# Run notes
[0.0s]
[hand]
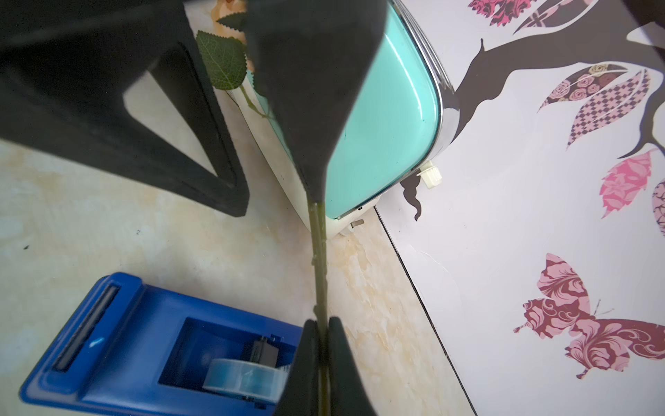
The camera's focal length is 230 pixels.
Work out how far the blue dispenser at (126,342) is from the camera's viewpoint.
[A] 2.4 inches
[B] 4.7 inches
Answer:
B
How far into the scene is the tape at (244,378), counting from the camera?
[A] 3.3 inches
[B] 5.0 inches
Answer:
B
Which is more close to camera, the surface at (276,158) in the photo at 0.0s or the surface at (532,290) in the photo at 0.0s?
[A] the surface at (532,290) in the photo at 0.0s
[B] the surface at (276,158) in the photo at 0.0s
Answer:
B
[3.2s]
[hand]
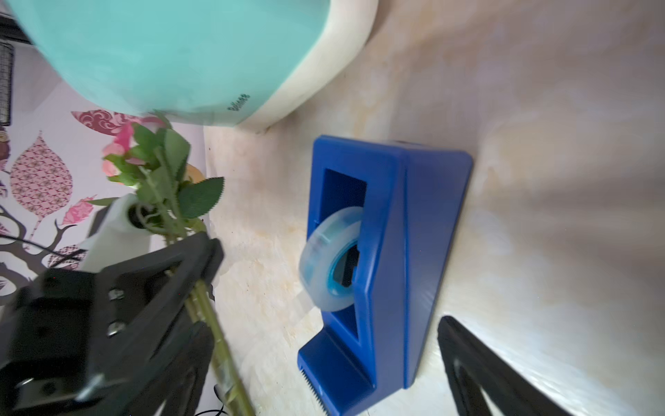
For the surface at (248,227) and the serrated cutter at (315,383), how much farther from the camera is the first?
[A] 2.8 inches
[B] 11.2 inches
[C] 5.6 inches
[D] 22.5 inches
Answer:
B
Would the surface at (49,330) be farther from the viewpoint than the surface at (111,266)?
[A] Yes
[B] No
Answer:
B
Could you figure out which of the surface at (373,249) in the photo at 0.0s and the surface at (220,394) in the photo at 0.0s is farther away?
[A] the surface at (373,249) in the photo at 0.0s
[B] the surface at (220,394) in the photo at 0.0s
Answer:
A
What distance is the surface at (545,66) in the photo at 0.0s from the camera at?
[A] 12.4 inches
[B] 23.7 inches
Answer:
A
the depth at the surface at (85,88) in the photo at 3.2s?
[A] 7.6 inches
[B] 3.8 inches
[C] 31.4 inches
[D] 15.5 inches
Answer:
A
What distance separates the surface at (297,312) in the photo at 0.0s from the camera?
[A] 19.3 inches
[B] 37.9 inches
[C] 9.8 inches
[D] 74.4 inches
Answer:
C
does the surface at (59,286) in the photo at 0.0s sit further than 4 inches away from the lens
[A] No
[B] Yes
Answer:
B
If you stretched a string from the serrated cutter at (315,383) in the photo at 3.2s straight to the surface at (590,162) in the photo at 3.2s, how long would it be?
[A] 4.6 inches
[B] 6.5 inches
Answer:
B
